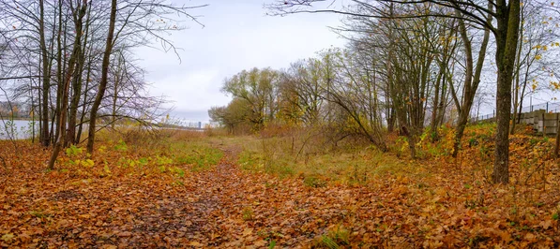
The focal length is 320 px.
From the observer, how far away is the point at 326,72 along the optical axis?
2636 cm

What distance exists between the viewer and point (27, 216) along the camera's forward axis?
509 centimetres

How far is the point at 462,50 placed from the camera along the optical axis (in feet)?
49.0

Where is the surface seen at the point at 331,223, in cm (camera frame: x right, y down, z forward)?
(82, 158, 515)

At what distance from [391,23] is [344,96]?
14.0ft

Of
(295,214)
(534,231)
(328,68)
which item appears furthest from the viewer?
(328,68)

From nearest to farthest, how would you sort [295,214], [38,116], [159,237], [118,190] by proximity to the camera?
[159,237] → [295,214] → [118,190] → [38,116]

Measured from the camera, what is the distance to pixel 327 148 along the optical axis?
14778mm

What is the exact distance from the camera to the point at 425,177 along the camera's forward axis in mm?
8406

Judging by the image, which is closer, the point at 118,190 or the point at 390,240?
the point at 390,240

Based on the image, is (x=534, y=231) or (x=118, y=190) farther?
(x=118, y=190)

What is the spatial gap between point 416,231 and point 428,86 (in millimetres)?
14762

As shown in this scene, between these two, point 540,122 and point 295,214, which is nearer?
point 295,214

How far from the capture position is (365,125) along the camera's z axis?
15295 mm

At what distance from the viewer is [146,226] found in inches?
214

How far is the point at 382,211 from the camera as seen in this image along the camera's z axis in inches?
214

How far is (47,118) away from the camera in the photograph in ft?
51.1

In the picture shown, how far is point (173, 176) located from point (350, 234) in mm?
6770

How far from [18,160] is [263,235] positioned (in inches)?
393

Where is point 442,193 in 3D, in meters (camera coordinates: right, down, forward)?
(3.08, 1.31, 6.12)

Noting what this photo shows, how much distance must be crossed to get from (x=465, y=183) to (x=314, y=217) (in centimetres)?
389

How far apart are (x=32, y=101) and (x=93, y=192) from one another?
9.67 metres

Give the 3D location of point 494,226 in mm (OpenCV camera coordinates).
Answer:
(2709, 1283, 4064)
